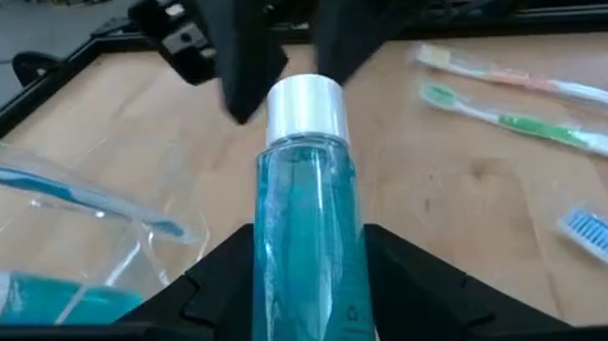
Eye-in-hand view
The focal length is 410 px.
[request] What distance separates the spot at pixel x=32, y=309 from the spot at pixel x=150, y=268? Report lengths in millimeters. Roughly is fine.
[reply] about 88 millimeters
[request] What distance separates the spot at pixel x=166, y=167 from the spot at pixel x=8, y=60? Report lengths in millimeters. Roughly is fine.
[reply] about 3374 millimeters
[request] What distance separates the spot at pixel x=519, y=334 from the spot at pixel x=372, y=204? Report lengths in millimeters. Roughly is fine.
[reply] about 229 millimeters
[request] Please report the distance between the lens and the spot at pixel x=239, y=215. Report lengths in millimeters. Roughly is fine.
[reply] about 287 millimeters
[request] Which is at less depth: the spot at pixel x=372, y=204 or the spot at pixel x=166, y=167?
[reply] the spot at pixel x=372, y=204
